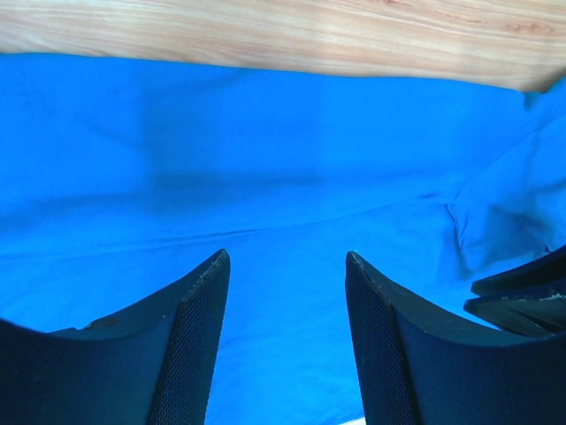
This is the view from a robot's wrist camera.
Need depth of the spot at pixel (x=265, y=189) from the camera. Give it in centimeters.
24 cm
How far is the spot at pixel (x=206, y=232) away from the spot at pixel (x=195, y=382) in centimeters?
15 cm
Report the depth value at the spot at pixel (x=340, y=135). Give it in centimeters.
25 cm
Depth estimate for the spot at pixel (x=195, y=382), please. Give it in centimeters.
10 cm
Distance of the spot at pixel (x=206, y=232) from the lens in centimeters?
24 cm
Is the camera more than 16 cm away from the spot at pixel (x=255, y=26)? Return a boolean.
True
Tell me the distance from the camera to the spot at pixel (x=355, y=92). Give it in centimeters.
24 cm
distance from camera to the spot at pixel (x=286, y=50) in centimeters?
22 cm
